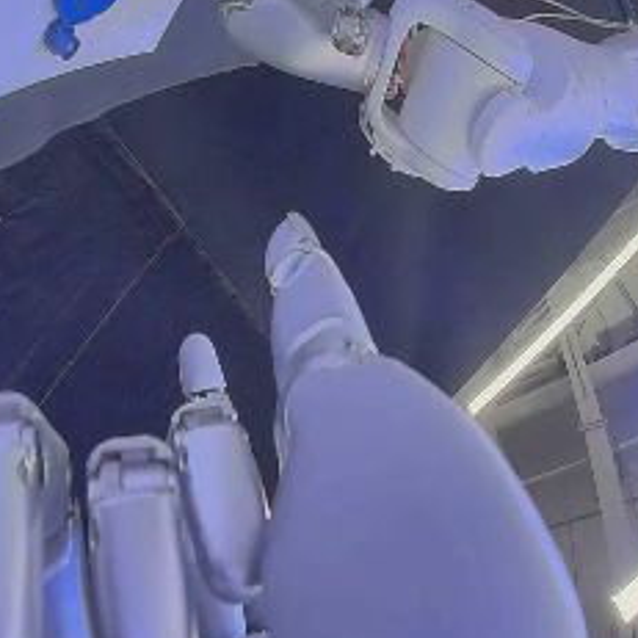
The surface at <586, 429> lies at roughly 2.12 metres from the camera.
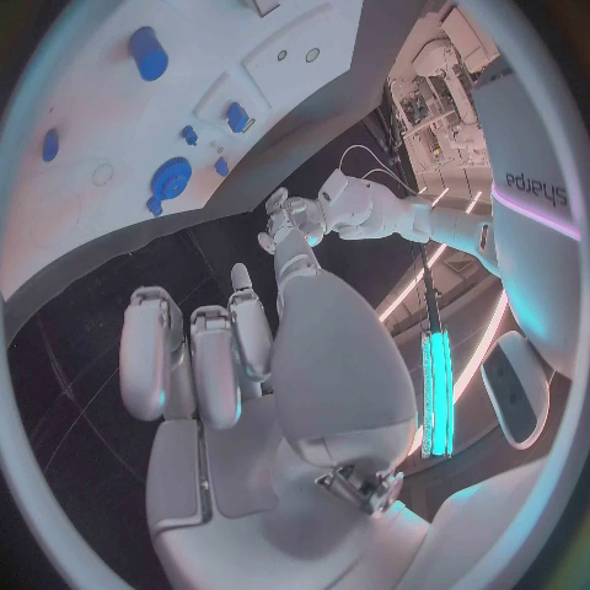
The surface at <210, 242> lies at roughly 0.87 metres from the camera.
